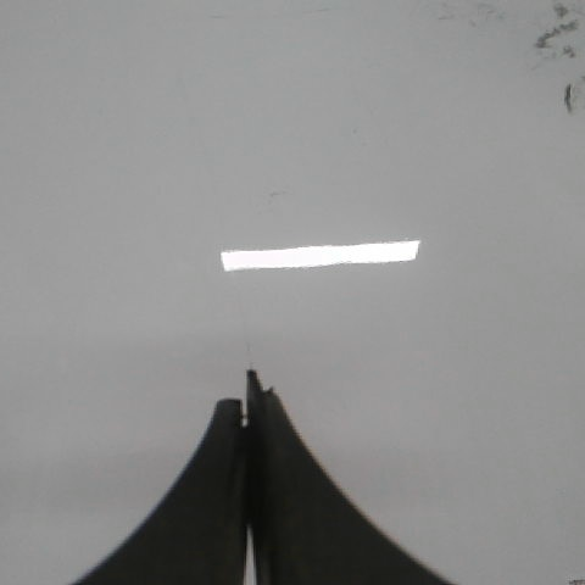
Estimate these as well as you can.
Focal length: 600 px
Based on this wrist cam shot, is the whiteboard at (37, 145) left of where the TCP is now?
Yes.

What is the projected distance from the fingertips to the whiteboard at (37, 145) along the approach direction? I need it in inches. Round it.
9 in.

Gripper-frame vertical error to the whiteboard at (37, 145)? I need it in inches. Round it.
Up 1 in.

